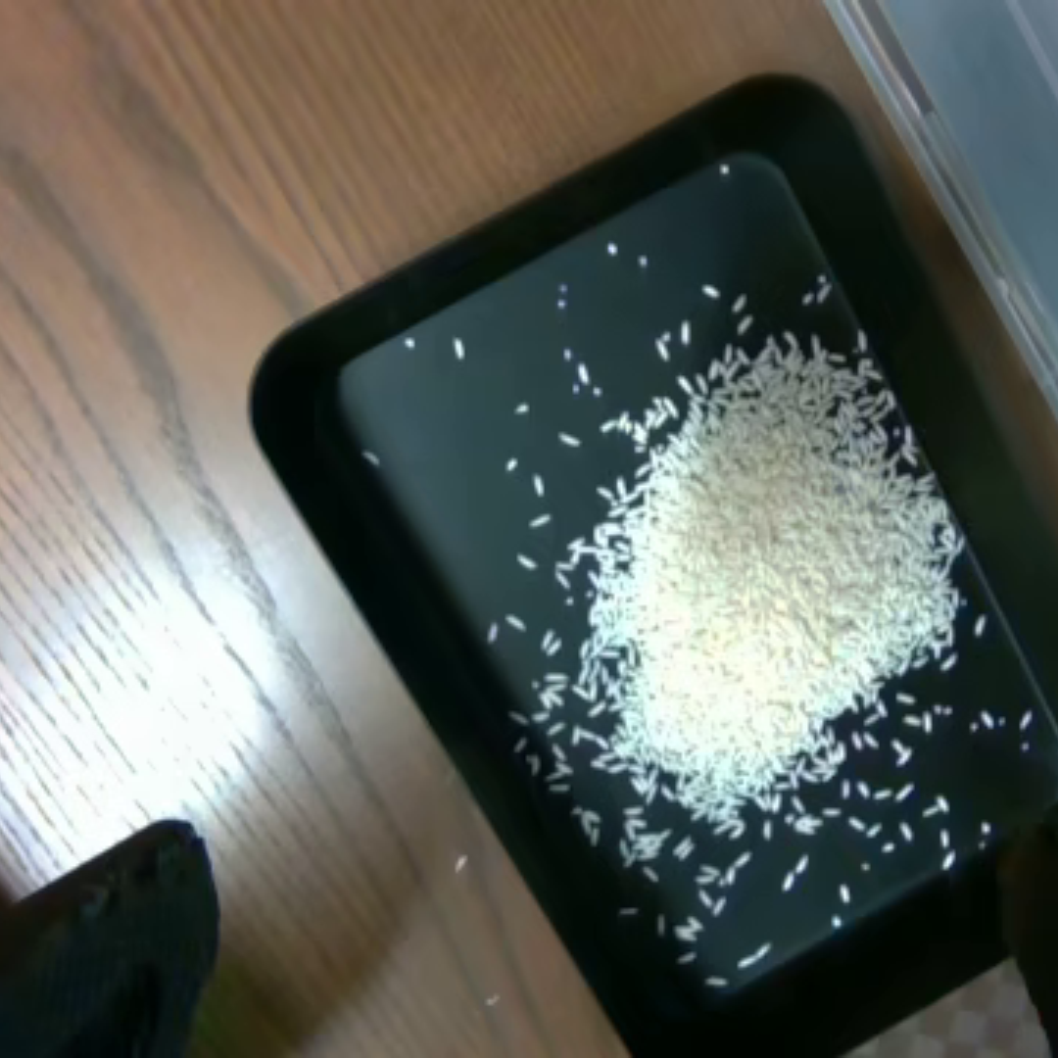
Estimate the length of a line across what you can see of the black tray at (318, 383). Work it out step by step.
Physical size ≈ 29.2 cm
Edge pixels: (514, 208), (943, 995)
Size in pixels = √((943 - 514)² + (995 - 208)²) = 896 px
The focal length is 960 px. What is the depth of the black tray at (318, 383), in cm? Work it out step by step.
Distance from the camera = focal length · physical size / size in pixels = 960 · 29.2 / 896 = 31.3 cm
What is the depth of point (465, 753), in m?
0.301
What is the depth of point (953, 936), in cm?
32.8
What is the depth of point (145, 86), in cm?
28.1
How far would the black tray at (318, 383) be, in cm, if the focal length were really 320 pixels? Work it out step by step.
Distance from the camera = focal length · physical size / size in pixels = 320 · 29.2 / 896 = 10.4 cm
